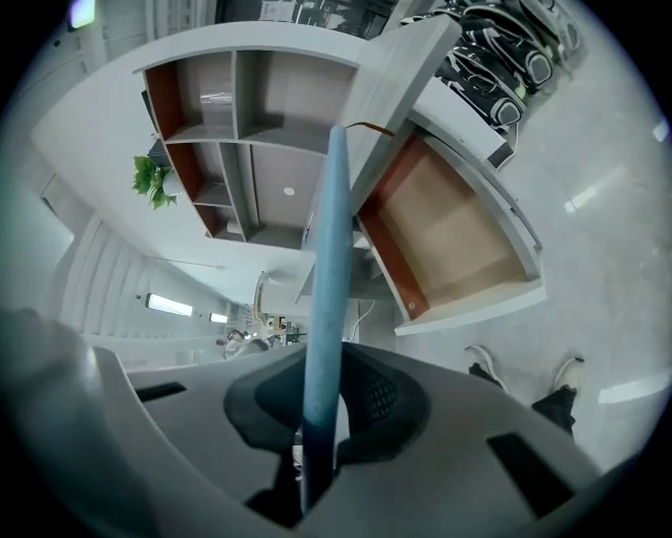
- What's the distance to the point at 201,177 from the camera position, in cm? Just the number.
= 55.1
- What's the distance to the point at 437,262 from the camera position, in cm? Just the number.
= 22.8
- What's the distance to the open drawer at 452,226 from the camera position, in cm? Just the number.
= 19.3
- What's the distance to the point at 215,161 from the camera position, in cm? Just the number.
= 51.1
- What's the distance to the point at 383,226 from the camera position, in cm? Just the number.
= 30.5
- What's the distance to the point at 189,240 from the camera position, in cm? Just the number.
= 108.8
